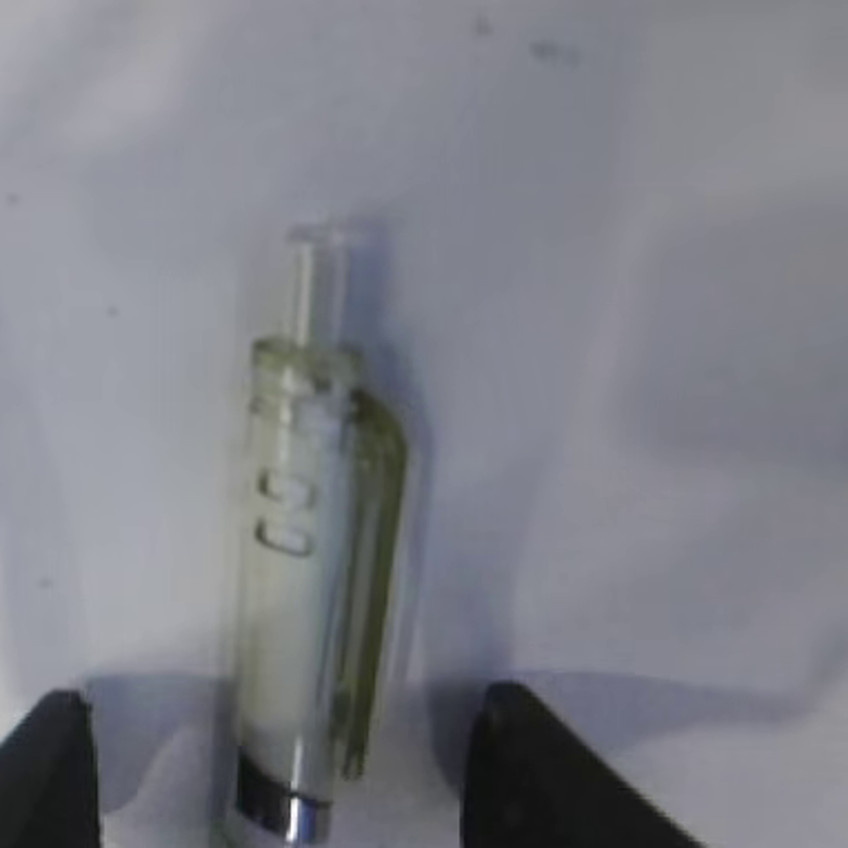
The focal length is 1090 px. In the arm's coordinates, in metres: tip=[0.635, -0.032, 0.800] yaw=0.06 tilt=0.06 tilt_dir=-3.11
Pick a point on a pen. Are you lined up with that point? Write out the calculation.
Pen: pixel (327, 449)
Going straight down, the gripper lands at: (273, 719)
Error right in the image ≈ 0.005 m
Error up in the image ≈ 0.035 m
Image right, in the arm's axes = (cos(yaw), sin(yaw)) = (cos(0.06), sin(0.06)) = (0.998, 0.060)
Image up, in the arm's axes = (-sin(yaw), cos(yaw)) = (-0.060, 0.998)
Move = error right · image right + error up · image up = 0.005 · (0.998, 0.060) + 0.035 · (-0.060, 0.998) = (0.003, 0.035) m
Target = tip + move = (0.635, -0.032) + (0.003, 0.035) = (0.638, 0.003) m
Distance to move = √(0.003² + 0.035²) = 0.035 m
Lined up (within 0.02 m)? 0.035 ≥ 0.02, so no
